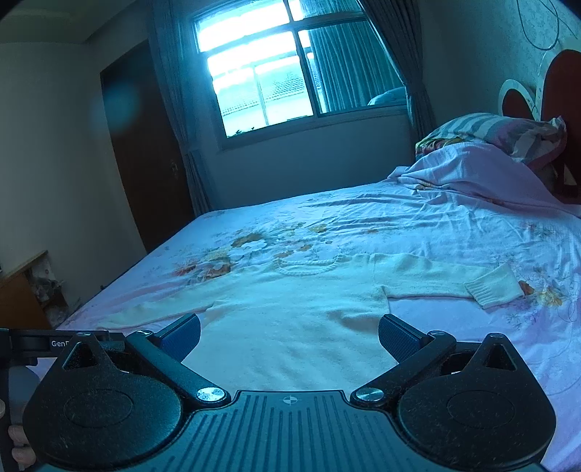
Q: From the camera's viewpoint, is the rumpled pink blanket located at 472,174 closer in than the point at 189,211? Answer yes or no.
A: yes
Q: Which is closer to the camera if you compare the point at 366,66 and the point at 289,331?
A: the point at 289,331
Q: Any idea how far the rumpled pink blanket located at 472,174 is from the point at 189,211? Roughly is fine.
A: 2.4 metres
